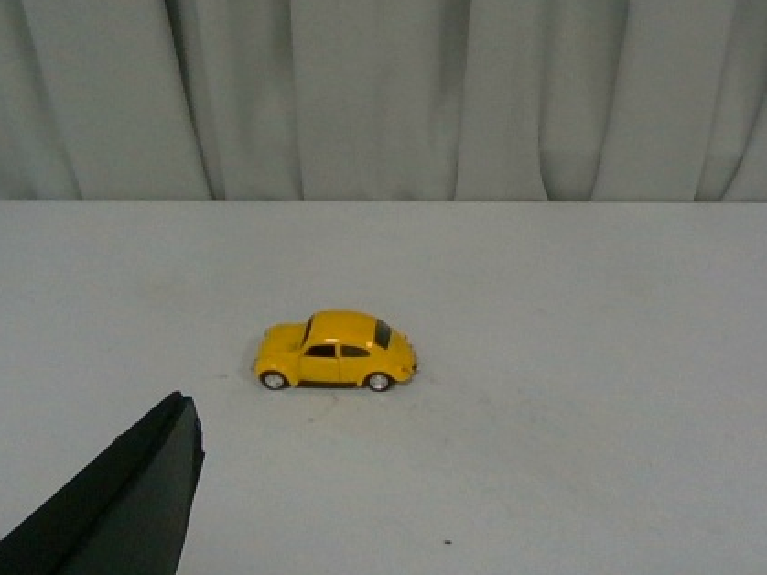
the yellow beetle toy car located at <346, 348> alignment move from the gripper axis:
1.6 inches to the left; 8.2 inches down
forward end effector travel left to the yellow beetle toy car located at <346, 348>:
10.6 inches
